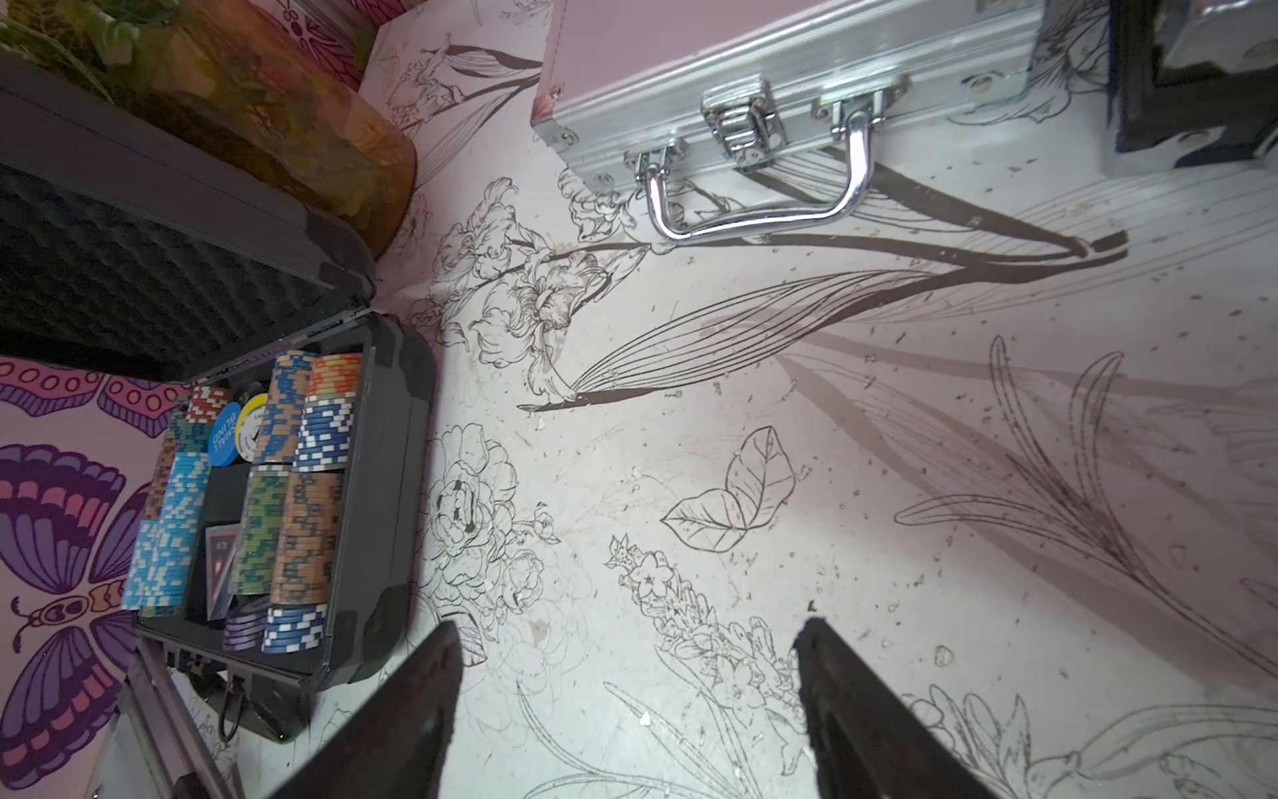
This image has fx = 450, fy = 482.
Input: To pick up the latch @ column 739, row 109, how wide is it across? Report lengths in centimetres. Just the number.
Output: 2.8
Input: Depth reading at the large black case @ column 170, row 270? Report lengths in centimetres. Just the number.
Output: 29.2
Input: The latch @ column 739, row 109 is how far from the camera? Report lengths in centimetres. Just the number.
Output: 19.6
